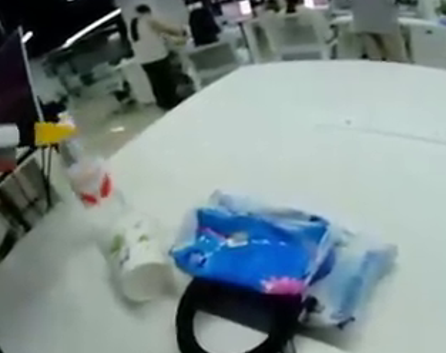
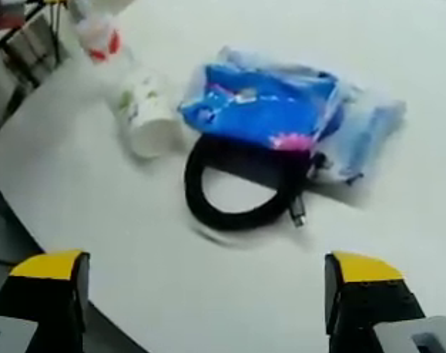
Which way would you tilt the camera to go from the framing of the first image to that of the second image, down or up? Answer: Down.
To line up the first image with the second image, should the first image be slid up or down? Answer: Up.
